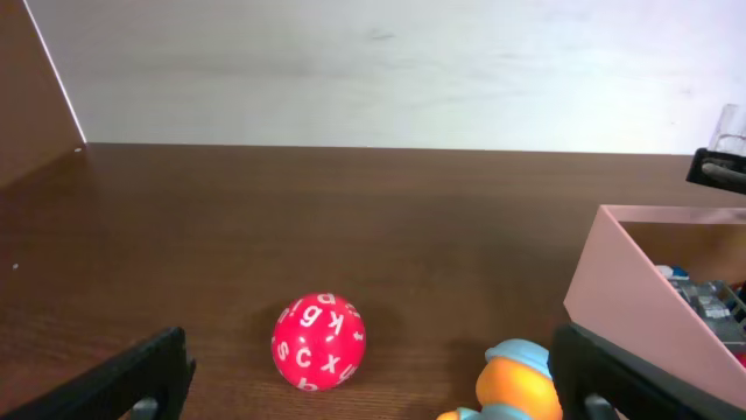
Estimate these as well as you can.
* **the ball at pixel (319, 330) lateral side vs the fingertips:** left
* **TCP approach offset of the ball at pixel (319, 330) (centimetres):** 11.1
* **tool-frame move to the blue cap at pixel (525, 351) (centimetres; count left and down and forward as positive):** [-9.4, 10.8, 10.0]
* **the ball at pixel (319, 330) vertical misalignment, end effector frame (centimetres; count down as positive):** 10.1
